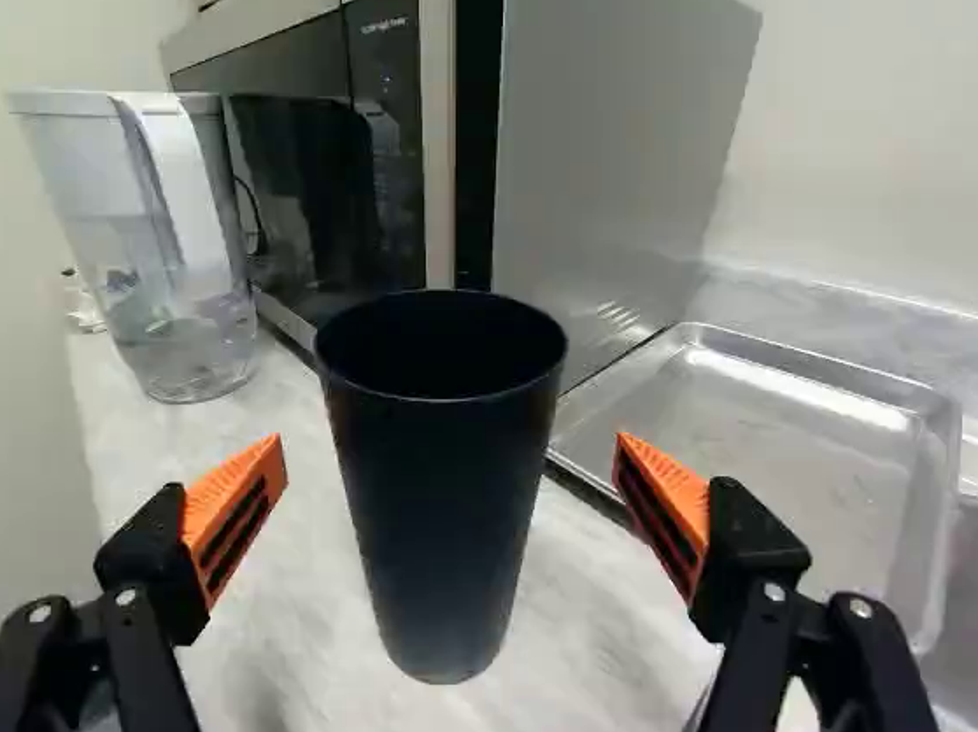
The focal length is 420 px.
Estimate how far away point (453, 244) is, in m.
0.21
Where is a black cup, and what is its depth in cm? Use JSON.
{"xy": [440, 510], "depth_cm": 13.1}
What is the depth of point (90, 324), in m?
0.53
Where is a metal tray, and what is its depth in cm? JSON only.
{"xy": [780, 422], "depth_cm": 35.5}
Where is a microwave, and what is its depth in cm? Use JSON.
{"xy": [605, 140], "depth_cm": 26.0}
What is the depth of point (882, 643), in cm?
8.8
